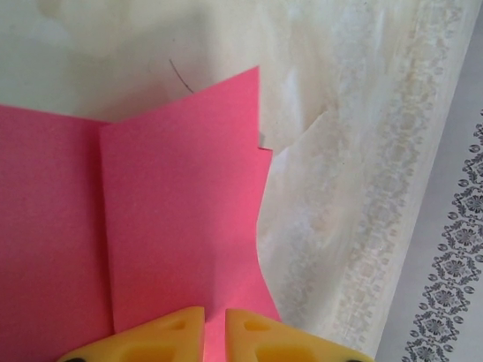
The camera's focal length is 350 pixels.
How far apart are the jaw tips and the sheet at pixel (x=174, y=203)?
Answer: 0.037 meters.
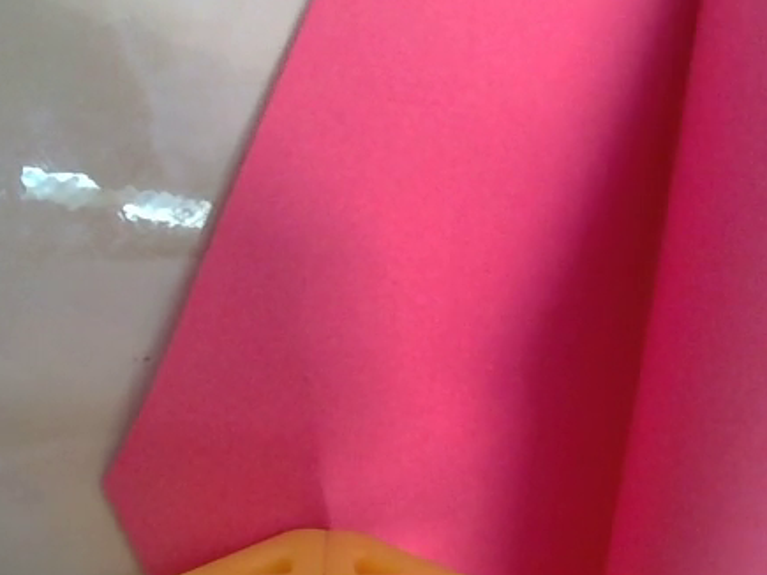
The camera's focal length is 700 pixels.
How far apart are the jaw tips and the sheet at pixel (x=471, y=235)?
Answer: 0.048 meters.
